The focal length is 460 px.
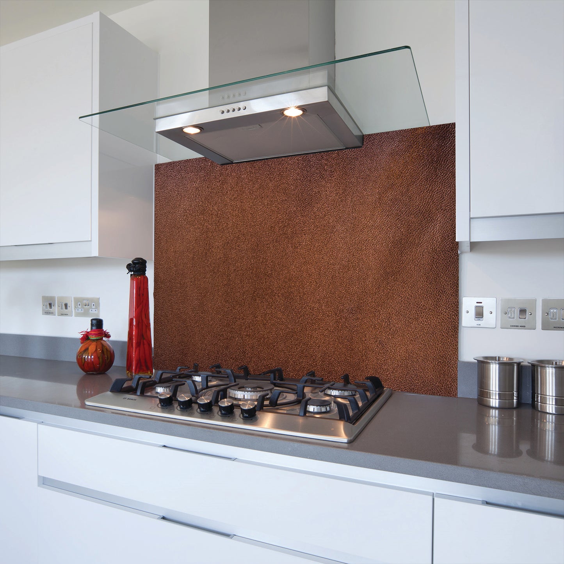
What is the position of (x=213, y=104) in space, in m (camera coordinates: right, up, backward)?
(-0.19, 0.48, -1.25)

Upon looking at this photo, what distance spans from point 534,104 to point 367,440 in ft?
2.83

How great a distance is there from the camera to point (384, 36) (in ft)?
5.25

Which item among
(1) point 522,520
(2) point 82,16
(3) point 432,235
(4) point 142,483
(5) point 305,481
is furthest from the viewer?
(2) point 82,16

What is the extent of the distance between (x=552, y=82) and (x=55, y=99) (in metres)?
1.67

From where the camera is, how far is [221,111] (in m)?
1.25

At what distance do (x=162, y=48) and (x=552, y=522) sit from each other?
2.14 meters

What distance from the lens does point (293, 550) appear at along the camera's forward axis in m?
1.00

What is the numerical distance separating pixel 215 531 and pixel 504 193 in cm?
106

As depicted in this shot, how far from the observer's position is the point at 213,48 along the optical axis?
1461 millimetres

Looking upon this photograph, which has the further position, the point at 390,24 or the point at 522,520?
the point at 390,24

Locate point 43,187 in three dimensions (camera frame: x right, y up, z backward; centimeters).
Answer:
(-93, 37, -179)

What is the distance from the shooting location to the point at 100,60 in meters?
1.68

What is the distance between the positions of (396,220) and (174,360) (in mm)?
1060

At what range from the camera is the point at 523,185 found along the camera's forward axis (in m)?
1.07

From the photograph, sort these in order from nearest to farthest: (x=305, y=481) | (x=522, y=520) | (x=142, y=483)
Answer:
(x=522, y=520)
(x=305, y=481)
(x=142, y=483)

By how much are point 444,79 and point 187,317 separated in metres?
1.29

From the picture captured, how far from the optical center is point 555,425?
3.72ft

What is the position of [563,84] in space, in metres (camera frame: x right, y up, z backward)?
(0.64, 0.45, -1.04)

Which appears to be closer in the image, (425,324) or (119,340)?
(425,324)

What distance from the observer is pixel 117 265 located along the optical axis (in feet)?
6.84

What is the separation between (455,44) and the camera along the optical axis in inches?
47.6
